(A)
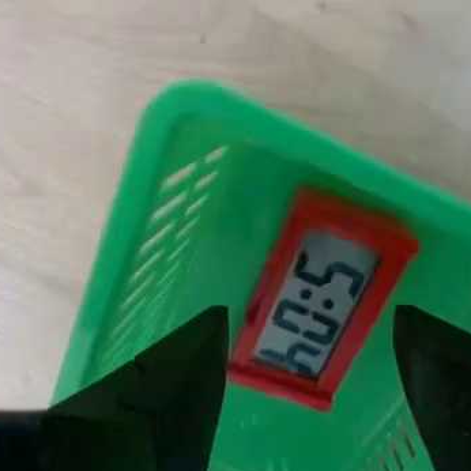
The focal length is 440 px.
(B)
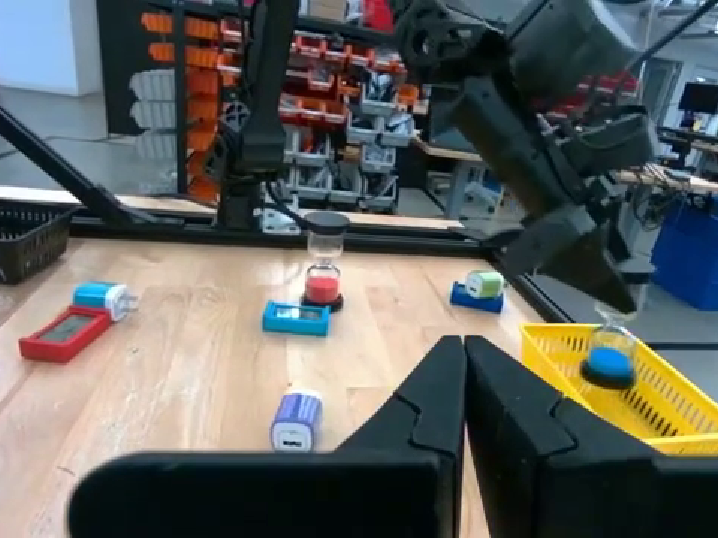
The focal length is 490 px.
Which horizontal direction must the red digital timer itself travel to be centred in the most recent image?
Right.
